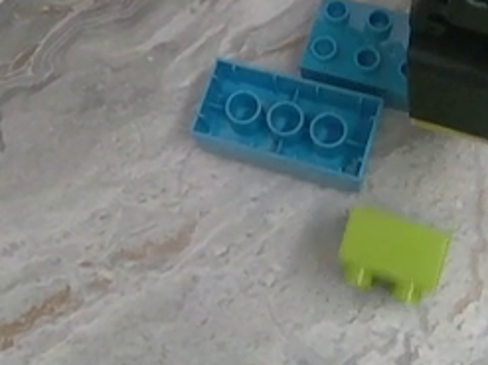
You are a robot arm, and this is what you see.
<question>In the real world, how wide is the light blue brick at x=287, y=125? No need to be exact. Reply in plain English.</question>
<answer>The real width of the light blue brick at x=287, y=125 is roughly 3 cm.</answer>
<question>Looking at this picture, how long is the light blue brick at x=287, y=125? No need to be exact. Reply in plain English.</question>
<answer>In the real world, the longest dimension of the light blue brick at x=287, y=125 is about 6 cm.</answer>
<question>Estimate depth: the light blue brick at x=287, y=125. No need to be exact. Reply in plain English.</question>
<answer>The distance between the camera and the light blue brick at x=287, y=125 comes out to 28 cm.</answer>
<question>What depth would a depth sensor at the camera report for the lime green lego at x=384, y=247? No need to be exact. Reply in plain English.</question>
<answer>The distance from the camera to the lime green lego at x=384, y=247 is 26 cm.</answer>
